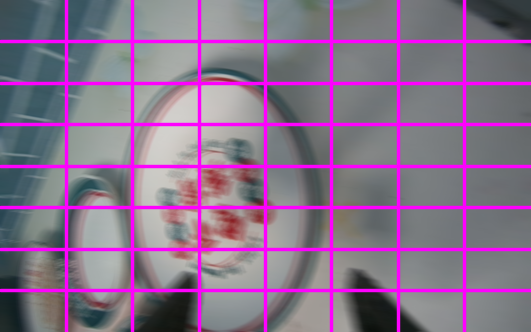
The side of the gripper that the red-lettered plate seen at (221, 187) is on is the left.
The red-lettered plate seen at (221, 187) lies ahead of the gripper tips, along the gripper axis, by 84 mm.
